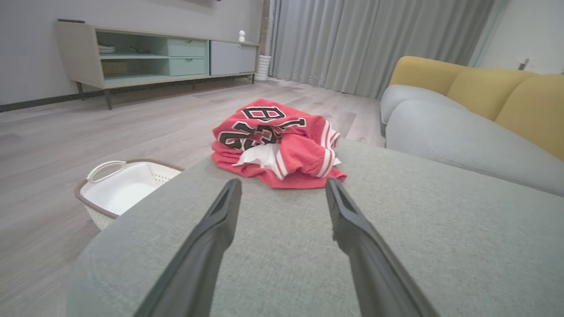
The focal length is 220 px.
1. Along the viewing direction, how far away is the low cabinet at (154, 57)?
62.7 inches
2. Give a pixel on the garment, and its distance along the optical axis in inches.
(277, 143), 12.2 inches
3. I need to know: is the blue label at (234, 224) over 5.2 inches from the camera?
no blue label visible
